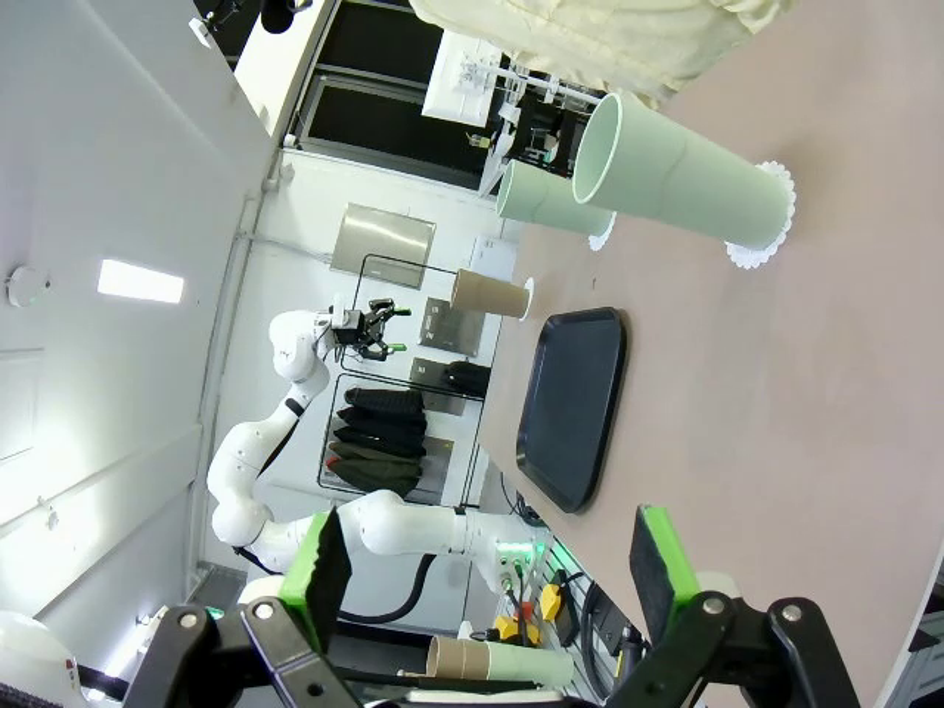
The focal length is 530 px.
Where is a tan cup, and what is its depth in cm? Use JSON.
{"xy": [480, 294], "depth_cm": 110.0}
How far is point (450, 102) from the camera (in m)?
2.997
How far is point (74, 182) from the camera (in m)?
1.681
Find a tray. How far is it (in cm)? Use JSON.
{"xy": [571, 397], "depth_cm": 75.0}
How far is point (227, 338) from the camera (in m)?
4.270
